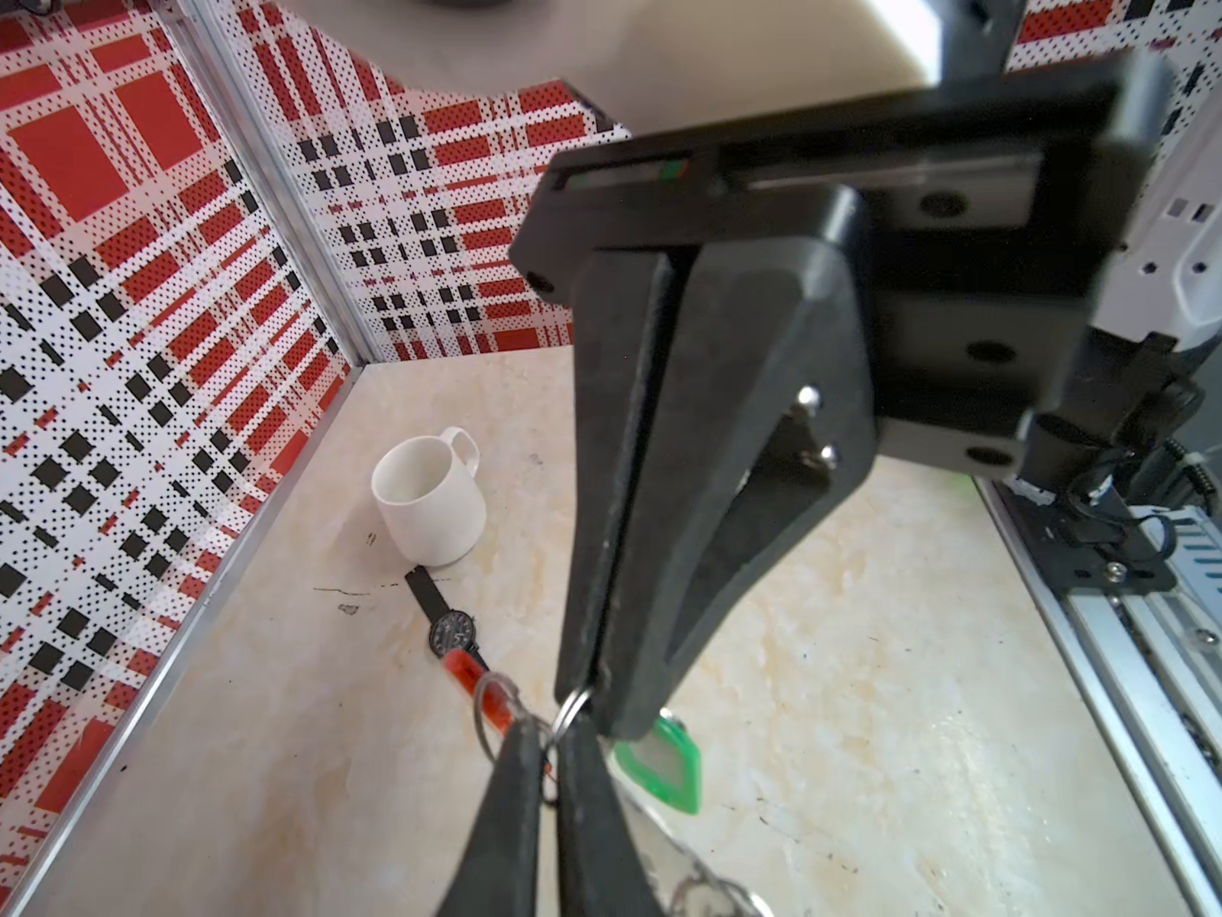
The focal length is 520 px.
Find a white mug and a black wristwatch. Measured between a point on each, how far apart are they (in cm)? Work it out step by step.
White mug: pixel (438, 536), depth ≈ 47.2 cm
Black wristwatch: pixel (453, 625), depth ≈ 44.6 cm
Difference across the image ≈ 7.0 cm
Depth difference = 47.2 - 44.6 = 2.6 cm
Distance = √(difference across the image² + depth difference²) = √(7.0² + 2.6²) = 7.5 cm
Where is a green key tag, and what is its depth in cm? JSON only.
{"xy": [661, 759], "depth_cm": 12.2}
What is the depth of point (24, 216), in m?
0.424
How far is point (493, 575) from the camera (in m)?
0.480
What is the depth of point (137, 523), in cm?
51.9
